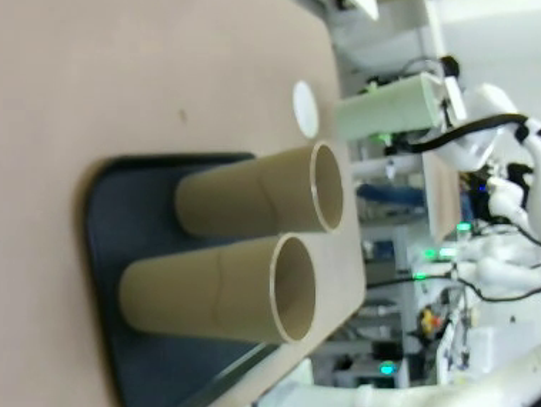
distance camera the surface at x=130, y=406
[millimetres] -> About 418 mm from the camera.
depth check: the surface at x=400, y=60 vs the surface at x=82, y=72, which is farther -> That's the surface at x=400, y=60.
What's the depth to the surface at x=216, y=377 in millimetres? -> The depth is 556 mm.
Which of the surface at x=514, y=337 and the surface at x=66, y=136 is the camera farther from? -> That's the surface at x=514, y=337.
